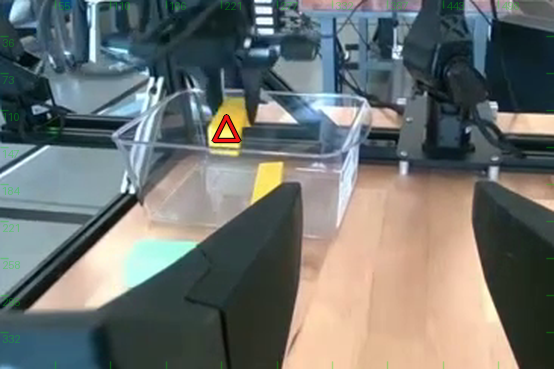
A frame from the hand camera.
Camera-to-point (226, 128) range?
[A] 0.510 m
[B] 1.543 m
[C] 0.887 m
[A]
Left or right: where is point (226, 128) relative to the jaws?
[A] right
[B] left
[B]
